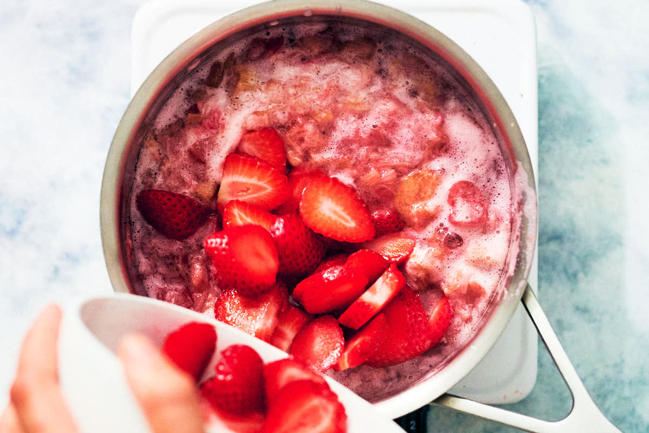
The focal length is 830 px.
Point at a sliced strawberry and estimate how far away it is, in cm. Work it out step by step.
Location: (403, 330)
Opposite edges: (390, 365), (416, 292)
Apparent span = sqrt((416 - 390)**2 + (365 - 292)**2) = 77 px
Actual span ~ 3.1 cm
Depth = focal length * actual span / apparent span = 830 * 3.1 / 77 = 33.4 cm
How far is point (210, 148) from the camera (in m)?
0.348
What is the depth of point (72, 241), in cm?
39.7
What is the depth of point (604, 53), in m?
0.393
